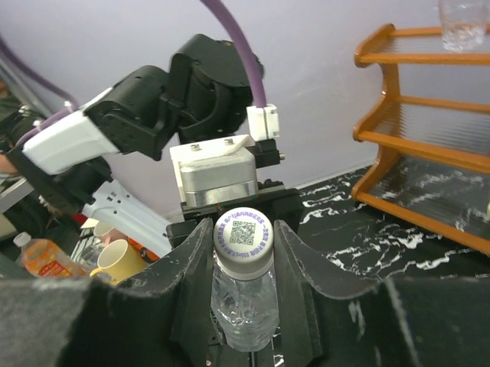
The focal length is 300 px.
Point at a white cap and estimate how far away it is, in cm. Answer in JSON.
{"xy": [243, 231], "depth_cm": 13.7}
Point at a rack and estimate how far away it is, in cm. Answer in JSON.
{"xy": [424, 135], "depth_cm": 51.8}
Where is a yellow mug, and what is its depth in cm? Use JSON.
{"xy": [119, 260], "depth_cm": 67.1}
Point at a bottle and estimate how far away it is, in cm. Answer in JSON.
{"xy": [243, 293], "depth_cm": 15.4}
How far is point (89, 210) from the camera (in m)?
0.46
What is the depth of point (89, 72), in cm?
63.0
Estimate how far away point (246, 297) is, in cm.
15.5
